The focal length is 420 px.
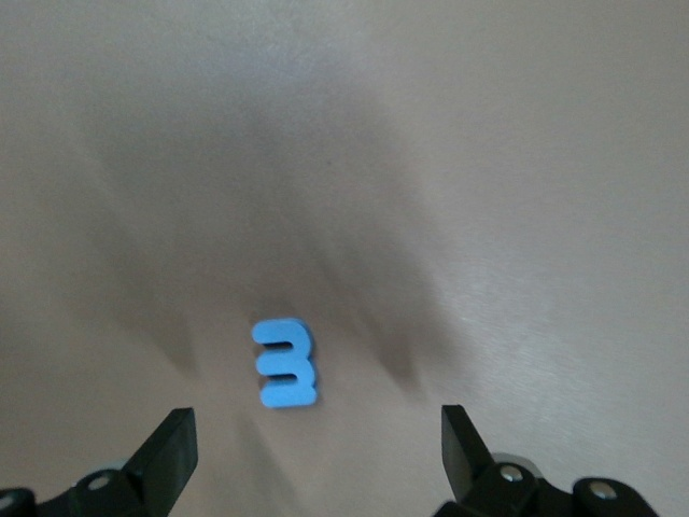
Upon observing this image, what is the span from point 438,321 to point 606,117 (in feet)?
0.35

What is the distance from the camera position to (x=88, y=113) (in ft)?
0.60

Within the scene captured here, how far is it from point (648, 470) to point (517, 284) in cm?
9.6

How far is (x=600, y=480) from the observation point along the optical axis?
9.7cm

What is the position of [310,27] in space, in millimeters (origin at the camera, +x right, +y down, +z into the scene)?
(-15, -97, 172)

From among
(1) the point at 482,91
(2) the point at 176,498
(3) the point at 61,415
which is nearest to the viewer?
(2) the point at 176,498

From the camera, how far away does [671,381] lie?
6.69 inches

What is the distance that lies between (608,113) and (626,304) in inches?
3.05

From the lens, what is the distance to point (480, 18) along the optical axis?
16.6cm

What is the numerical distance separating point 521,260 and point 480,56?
0.277ft

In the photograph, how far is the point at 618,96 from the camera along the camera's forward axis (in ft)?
0.54

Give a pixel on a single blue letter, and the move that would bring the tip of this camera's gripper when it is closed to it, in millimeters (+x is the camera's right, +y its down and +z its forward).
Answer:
[286, 362], offset (-14, -17, 11)

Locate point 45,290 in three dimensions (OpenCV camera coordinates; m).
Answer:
(-0.138, 0.014, 0.189)

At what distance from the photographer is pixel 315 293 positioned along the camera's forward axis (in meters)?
0.18

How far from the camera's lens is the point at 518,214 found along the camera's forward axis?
170mm

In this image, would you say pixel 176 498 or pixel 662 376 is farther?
pixel 662 376

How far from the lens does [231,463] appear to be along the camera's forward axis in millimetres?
188

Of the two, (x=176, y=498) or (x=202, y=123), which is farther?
(x=202, y=123)
